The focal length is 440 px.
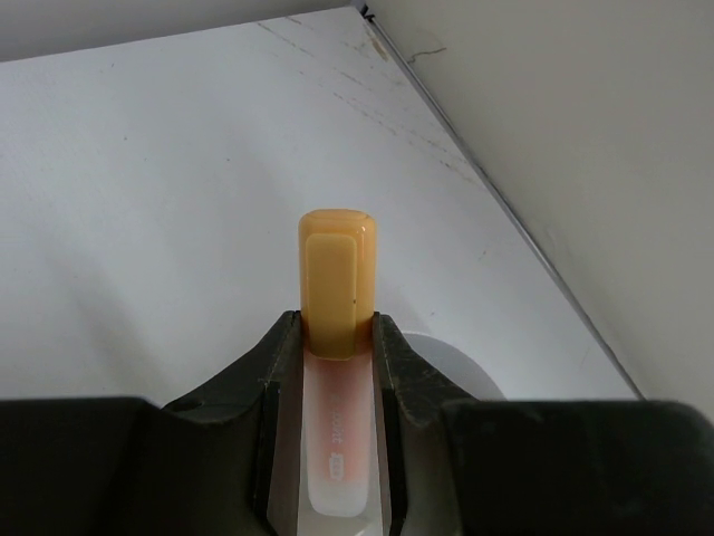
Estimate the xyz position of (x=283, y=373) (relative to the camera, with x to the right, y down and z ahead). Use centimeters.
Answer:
(-1.6, 2.1, 9.3)

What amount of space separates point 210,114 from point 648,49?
0.344 metres

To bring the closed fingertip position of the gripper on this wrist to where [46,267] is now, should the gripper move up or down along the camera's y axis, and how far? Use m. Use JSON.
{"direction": "up", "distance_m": 0.020}

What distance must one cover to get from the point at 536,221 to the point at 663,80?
0.563ft

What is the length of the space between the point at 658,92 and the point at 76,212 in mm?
434

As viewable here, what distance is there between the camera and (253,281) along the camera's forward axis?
303 millimetres

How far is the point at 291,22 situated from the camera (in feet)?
1.350

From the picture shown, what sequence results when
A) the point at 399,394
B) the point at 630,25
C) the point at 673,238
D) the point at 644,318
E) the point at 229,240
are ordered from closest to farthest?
the point at 399,394 → the point at 229,240 → the point at 630,25 → the point at 673,238 → the point at 644,318

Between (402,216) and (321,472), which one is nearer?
(321,472)

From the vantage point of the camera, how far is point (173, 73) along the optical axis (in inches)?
13.09

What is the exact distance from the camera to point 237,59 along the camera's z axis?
366 millimetres

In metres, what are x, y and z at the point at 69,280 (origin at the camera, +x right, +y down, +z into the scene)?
(-0.169, 0.004, 0.251)

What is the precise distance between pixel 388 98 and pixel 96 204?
0.287m

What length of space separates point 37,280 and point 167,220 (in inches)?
3.20

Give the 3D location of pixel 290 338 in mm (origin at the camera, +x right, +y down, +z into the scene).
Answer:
(-18, 17, 115)

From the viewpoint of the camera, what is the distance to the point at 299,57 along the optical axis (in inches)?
15.76

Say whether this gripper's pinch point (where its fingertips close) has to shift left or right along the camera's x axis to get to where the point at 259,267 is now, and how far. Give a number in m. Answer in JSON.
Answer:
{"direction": "left", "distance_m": 0.065}

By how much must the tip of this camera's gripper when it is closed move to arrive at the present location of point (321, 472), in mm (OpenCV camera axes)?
(-9, 59, 16)

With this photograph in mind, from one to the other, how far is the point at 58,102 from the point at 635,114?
0.437 metres

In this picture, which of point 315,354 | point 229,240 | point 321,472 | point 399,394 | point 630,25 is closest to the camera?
point 399,394

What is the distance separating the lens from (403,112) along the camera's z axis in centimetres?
43.9

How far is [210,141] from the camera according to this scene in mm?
326

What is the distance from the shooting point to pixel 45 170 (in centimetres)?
26.6

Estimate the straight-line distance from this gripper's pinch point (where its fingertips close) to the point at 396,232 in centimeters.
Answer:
23.6

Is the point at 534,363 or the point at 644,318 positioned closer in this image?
the point at 534,363

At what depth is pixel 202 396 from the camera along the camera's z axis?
0.256ft

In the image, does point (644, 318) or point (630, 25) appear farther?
point (644, 318)
